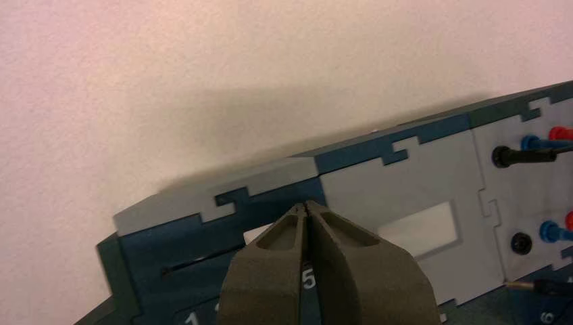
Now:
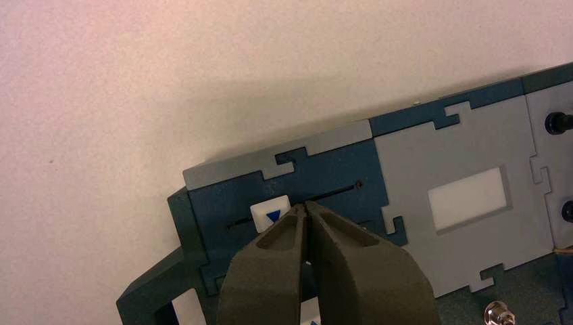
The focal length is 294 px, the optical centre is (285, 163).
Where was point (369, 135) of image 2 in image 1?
[315, 173]
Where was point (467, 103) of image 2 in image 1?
[415, 138]
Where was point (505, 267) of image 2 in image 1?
[457, 303]
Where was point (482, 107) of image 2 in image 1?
[430, 142]
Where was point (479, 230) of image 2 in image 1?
[430, 266]
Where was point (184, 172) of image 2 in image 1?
[115, 217]
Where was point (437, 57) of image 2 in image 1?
[396, 84]
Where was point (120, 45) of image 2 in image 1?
[66, 71]
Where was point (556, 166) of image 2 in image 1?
[504, 198]
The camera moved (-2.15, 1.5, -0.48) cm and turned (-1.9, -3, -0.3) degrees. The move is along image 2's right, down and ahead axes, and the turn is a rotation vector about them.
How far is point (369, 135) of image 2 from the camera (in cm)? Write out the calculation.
Same point in image 1: (315, 173)
Lens distortion: small
With the camera's turn undone = (315, 173) rotated by (1.9, 3, 0.3) degrees = (331, 163)
Disparity in x = 331 − 369 = -38 px
Pixels from centre = 331 − 285 = 46 px
Depth = (focal length × move right − pixels from centre × move ahead) ÷ disparity = (294 × (-2.15) − 46 × (-0.48)) ÷ (-38) = (-632.1 − (-22.08)) ÷ (-38) = -610.02 ÷ (-38) = 16.1 cm
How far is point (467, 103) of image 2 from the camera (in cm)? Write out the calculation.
Same point in image 1: (415, 138)
Lens distortion: small
With the camera's turn undone = (415, 138) rotated by (1.9, 3, 0.3) degrees = (435, 128)
Disparity in x = 435 − 467 = -32 px
Pixels from centre = 435 − 285 = 150 px
Depth = (focal length × move right − pixels from centre × move ahead) ÷ disparity = (294 × (-2.15) − 150 × (-0.48)) ÷ (-32) = (-632.1 − (-72)) ÷ (-32) = -560.1 ÷ (-32) = 17.5 cm
